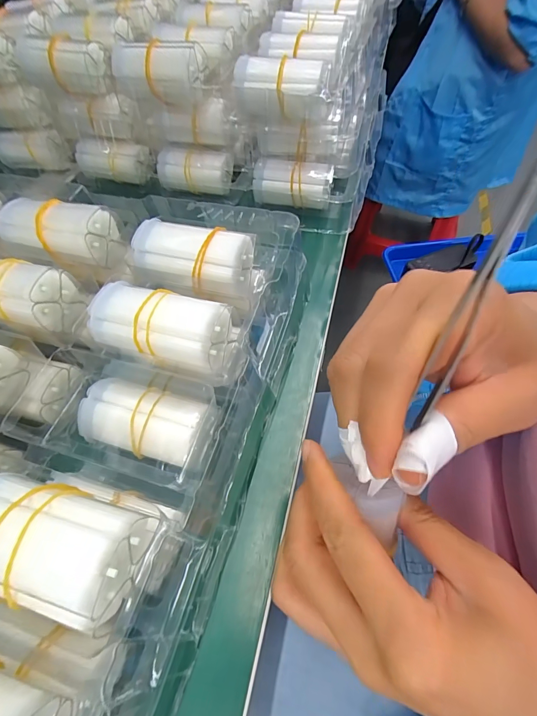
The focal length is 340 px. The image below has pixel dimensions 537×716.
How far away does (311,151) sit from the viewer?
28.9 centimetres

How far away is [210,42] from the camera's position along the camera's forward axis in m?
0.28

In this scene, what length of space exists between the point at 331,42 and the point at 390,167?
0.77 meters

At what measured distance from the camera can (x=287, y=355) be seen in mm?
227

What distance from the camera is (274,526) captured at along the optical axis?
179 millimetres

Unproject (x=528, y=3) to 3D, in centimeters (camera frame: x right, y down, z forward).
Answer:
(46.5, -63.5, 60.2)

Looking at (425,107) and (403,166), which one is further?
(403,166)

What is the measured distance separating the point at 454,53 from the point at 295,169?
2.619ft

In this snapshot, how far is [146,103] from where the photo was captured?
278mm

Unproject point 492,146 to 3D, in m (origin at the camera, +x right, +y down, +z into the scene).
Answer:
(0.565, -0.534, 0.846)

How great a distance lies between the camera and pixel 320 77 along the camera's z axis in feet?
0.78

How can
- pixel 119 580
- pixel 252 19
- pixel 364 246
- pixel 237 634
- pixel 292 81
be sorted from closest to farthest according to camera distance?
pixel 119 580
pixel 237 634
pixel 292 81
pixel 252 19
pixel 364 246

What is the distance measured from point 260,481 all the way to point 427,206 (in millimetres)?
1041

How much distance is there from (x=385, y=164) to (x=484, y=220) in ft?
2.36

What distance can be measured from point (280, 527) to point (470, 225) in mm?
1583

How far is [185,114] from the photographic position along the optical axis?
0.28m

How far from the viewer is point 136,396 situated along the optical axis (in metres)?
0.18

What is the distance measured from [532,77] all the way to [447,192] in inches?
10.56

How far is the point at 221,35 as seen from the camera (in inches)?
11.30

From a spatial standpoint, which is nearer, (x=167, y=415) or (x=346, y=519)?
(x=346, y=519)

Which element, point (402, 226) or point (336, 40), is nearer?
point (336, 40)

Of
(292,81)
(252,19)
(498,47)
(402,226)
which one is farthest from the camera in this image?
(402,226)

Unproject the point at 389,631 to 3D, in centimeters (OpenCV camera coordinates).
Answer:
(4.0, 9.1, 11.2)
